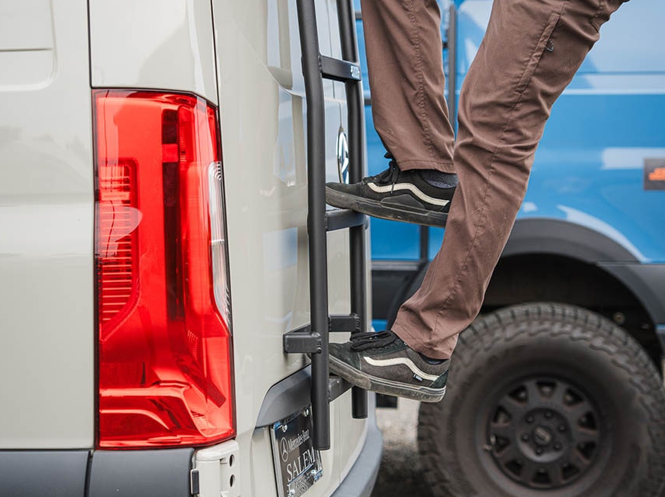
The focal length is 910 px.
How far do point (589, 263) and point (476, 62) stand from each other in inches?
65.1

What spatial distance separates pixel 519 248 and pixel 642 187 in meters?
0.51

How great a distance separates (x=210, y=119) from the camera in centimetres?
162

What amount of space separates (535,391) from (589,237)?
0.63 metres

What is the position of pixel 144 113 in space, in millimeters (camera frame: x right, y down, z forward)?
(-323, -232, 1568)

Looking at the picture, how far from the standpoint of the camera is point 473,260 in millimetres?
1963

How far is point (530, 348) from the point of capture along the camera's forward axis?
343 centimetres

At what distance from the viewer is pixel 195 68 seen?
62.0 inches

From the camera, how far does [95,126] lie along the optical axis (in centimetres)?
157

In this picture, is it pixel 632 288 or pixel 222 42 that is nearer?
pixel 222 42

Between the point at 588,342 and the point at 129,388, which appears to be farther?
the point at 588,342

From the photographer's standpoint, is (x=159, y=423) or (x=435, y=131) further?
(x=435, y=131)

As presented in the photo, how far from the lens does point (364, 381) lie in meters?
2.01

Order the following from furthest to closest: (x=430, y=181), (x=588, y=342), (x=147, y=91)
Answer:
(x=588, y=342) > (x=430, y=181) > (x=147, y=91)

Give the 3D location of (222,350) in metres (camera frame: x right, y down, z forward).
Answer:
(-0.20, 0.18, 1.65)

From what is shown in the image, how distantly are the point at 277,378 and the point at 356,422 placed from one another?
792mm

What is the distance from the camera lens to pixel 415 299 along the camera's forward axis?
2051 mm

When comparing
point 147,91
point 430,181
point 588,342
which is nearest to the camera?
point 147,91

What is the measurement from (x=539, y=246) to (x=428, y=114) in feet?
4.78

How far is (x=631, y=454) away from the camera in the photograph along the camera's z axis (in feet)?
11.2

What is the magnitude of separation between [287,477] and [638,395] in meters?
1.92

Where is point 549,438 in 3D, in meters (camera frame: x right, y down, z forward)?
(0.84, 0.73, 3.49)

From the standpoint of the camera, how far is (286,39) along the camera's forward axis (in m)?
1.97
